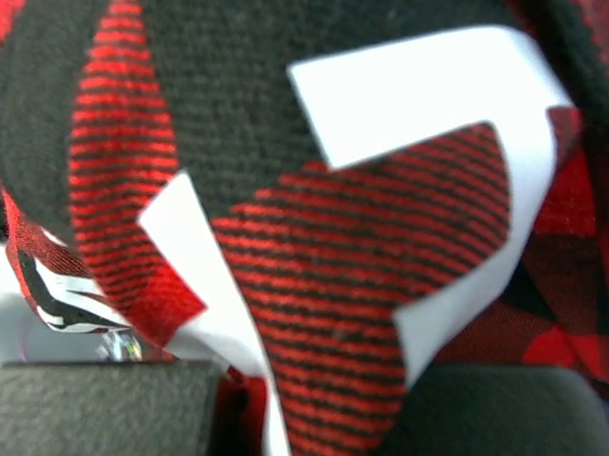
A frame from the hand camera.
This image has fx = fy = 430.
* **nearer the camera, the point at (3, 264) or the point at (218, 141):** The point at (218, 141).
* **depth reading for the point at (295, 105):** 5.3 cm.
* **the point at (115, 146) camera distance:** 5.9 cm.
